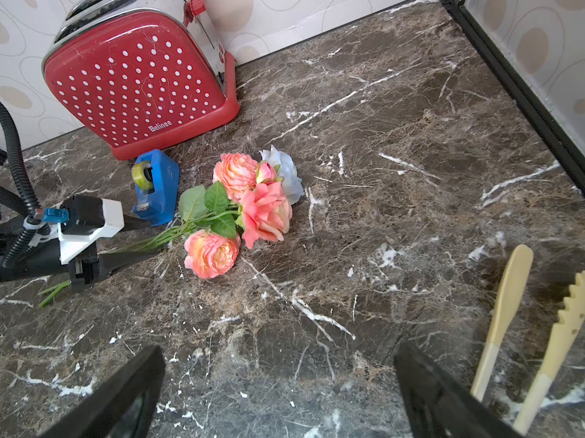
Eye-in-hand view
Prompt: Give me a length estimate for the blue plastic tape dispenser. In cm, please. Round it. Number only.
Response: 12

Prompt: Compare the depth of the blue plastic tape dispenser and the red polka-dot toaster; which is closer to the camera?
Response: red polka-dot toaster

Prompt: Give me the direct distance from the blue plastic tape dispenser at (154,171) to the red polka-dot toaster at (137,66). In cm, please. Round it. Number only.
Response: 14

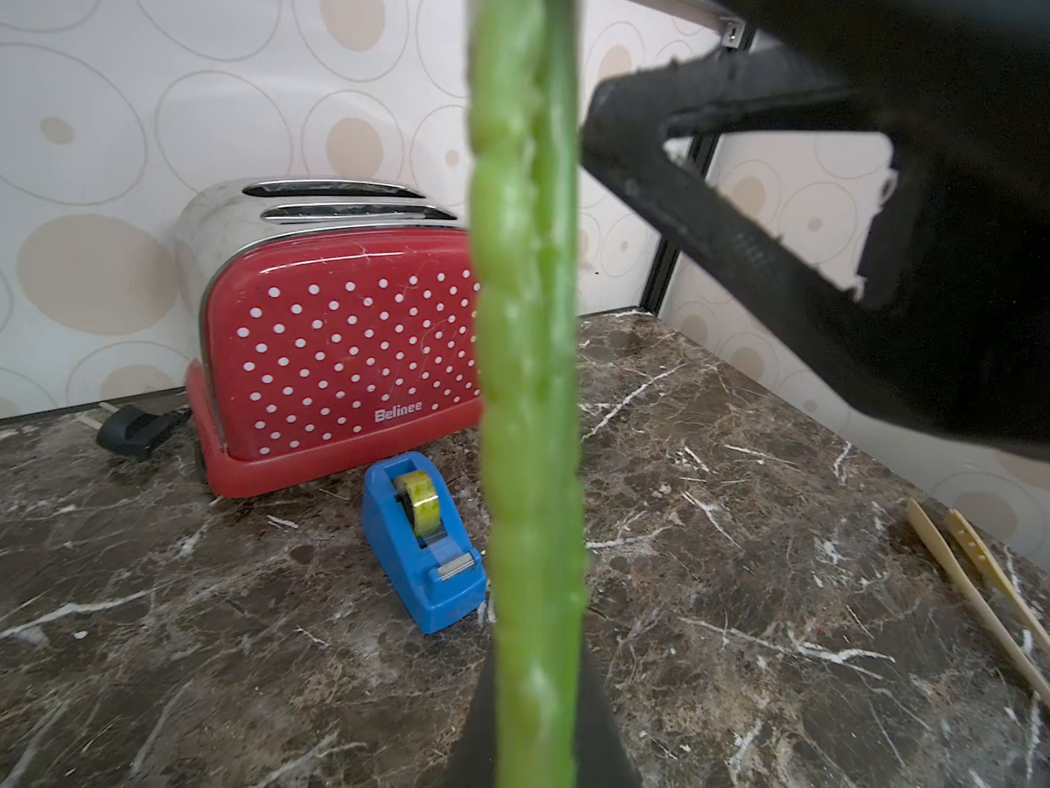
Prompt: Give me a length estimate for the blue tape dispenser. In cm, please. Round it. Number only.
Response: 12

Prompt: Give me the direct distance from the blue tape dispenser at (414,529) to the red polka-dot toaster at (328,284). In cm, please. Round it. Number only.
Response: 17

